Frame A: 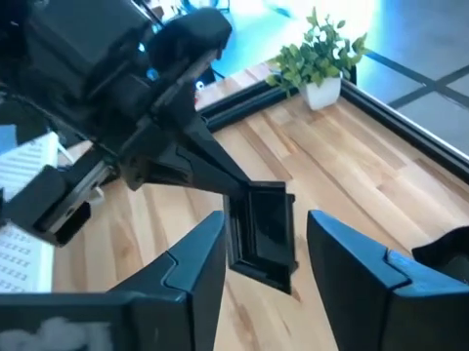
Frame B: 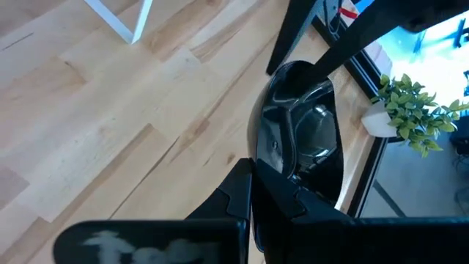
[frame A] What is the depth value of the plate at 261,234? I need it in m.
0.206 meters or so.

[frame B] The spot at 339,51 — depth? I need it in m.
Roughly 0.116 meters.

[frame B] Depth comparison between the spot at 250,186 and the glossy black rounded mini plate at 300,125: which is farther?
the glossy black rounded mini plate at 300,125

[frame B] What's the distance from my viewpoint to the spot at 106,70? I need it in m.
Looks like 0.310 meters.

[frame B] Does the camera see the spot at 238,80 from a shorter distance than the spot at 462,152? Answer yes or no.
Yes

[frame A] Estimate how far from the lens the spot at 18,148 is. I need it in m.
It's roughly 0.484 meters from the lens.

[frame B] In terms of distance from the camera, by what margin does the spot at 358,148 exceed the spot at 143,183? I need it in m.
My estimate is 0.229 meters.

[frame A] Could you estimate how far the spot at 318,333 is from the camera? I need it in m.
About 0.345 meters.

